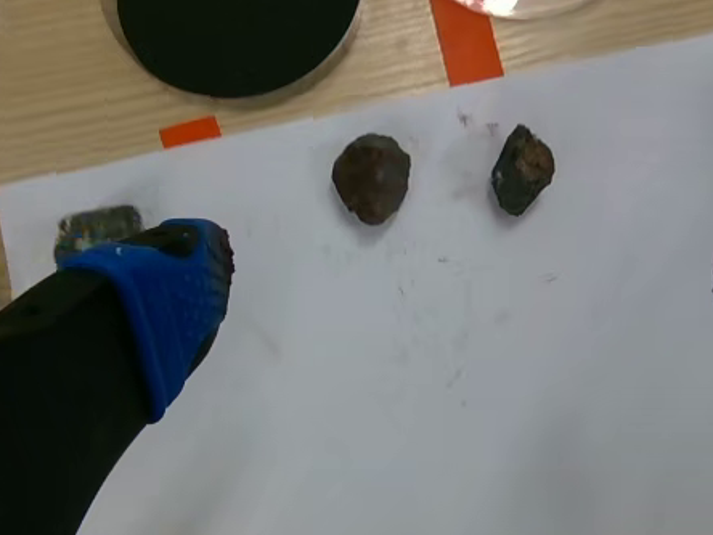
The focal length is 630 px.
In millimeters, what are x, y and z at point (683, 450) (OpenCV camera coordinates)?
(112, 63, 207)

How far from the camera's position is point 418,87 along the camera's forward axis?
22.0 centimetres

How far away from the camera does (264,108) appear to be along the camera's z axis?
0.728 feet

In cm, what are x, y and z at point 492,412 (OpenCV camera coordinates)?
(4.6, 4.9, 21.1)

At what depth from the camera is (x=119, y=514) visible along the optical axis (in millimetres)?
215

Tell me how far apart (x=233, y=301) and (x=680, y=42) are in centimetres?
18.4

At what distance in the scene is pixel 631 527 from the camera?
206 millimetres

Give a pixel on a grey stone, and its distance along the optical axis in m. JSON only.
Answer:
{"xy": [95, 230], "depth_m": 0.202}

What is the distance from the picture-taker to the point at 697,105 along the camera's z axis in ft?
0.703

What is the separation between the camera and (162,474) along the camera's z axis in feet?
0.705

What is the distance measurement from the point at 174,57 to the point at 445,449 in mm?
162

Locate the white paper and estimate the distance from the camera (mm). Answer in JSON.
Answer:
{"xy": [466, 461], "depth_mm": 211}

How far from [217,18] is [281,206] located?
69 millimetres

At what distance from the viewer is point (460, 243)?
215mm

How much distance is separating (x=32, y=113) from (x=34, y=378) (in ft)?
0.595

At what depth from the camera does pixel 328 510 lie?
212 mm
